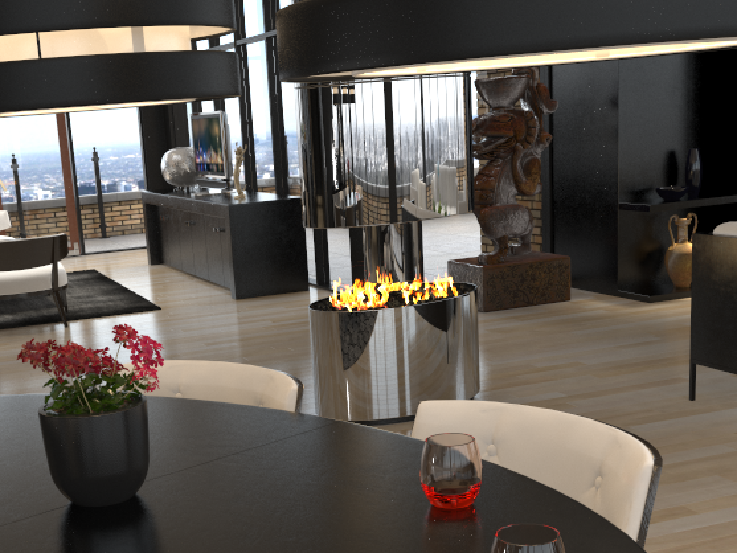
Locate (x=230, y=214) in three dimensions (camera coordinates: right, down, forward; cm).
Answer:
(-107, -47, 911)

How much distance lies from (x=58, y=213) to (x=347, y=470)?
38.0 feet

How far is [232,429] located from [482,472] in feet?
1.97

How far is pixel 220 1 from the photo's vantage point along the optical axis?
175cm

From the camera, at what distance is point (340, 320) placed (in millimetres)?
5163

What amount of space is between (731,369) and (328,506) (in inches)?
143

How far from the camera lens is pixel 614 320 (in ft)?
24.2

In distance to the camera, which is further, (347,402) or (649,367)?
(649,367)

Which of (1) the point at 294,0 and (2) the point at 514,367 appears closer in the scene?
(1) the point at 294,0

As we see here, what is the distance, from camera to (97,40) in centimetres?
166

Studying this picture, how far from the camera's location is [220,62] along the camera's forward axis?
1744 millimetres

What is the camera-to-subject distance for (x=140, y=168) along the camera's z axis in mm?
13461

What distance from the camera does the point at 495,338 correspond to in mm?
7075

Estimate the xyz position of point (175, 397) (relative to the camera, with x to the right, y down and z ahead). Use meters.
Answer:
(-0.45, 0.28, 2.68)

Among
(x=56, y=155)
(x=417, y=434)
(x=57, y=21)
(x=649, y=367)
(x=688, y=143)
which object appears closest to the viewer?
(x=57, y=21)

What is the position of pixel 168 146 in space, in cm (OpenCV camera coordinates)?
(-226, -147, 1336)

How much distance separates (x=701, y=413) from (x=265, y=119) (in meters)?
6.15

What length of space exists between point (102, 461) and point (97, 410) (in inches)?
3.3

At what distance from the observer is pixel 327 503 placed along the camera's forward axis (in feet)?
6.14

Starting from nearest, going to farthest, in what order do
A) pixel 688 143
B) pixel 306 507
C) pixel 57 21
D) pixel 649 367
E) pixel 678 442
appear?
pixel 57 21, pixel 306 507, pixel 678 442, pixel 649 367, pixel 688 143

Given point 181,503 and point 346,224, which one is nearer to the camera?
point 181,503

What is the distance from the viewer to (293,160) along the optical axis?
32.7 ft

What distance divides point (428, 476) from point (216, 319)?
6644mm
